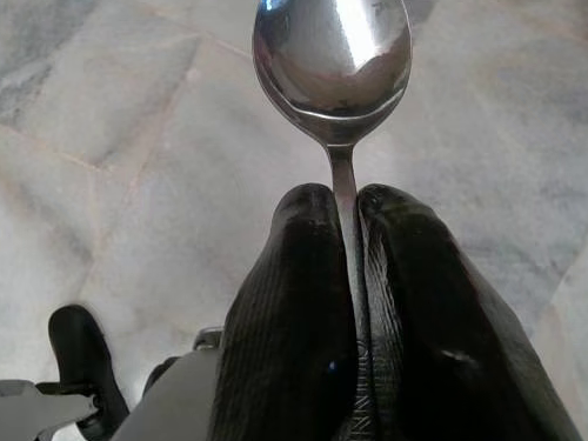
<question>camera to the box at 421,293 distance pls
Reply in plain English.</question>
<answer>I can't tell, because I don't see any box.</answer>
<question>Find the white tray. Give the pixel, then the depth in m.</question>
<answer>No white tray in view, so I can't say.</answer>
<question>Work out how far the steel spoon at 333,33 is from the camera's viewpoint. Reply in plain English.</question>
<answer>The steel spoon at 333,33 lies at roughly 0.111 m from the camera.</answer>
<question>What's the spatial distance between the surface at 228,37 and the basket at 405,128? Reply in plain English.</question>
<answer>I can't find the basket in this picture.</answer>
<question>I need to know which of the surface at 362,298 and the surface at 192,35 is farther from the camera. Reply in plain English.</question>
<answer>Comparing how far the surface at 362,298 and the surface at 192,35 are from the camera, the farther is the surface at 192,35.</answer>
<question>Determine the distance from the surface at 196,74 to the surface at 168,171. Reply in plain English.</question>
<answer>The direct distance between the surface at 196,74 and the surface at 168,171 works out to 0.152 m.</answer>
